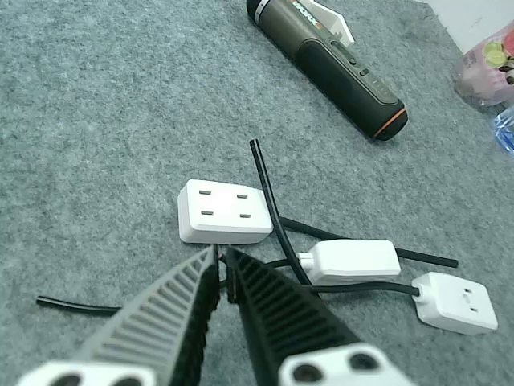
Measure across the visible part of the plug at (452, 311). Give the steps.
Real size ≈ 3.2 cm
Endpoints: (448, 330), (461, 278)
Apparent size = √((461 − 448)² + (330 − 278)²) = 54 px
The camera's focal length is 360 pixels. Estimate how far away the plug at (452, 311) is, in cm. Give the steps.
Depth = focal length × real size ÷ apparent size = 360 × 3.2 ÷ 54 = 21.3 cm
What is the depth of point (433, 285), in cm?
21.3
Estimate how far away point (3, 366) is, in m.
0.136
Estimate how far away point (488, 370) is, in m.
0.223
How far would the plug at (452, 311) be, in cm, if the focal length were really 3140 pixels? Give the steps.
Depth = focal length × real size ÷ apparent size = 3140 × 3.2 ÷ 54 = 186.1 cm
